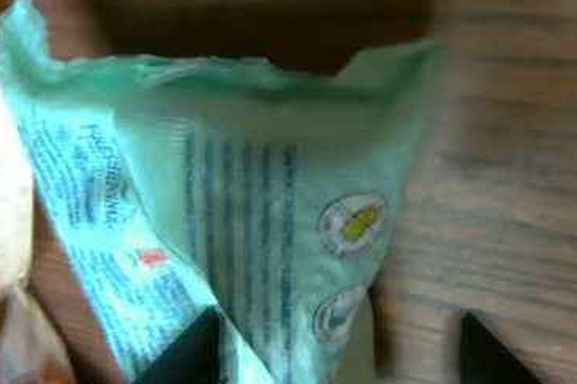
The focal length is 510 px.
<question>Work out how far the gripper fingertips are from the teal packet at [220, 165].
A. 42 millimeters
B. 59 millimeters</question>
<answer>A</answer>
